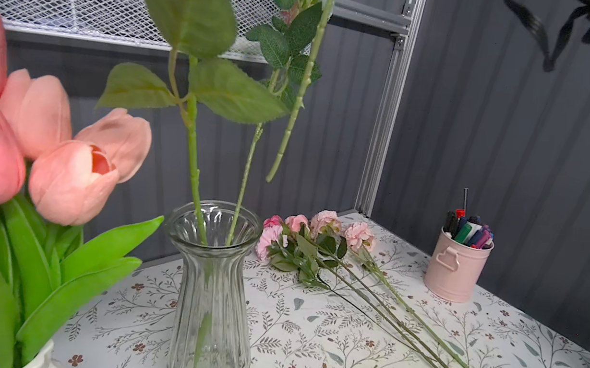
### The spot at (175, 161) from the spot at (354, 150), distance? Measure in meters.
~0.482 m

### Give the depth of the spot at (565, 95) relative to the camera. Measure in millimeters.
~616 mm

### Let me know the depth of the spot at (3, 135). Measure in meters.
~0.142 m

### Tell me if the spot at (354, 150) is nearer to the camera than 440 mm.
No

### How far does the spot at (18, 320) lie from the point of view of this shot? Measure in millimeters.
~178 mm

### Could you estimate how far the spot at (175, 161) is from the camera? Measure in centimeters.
~58.1 cm

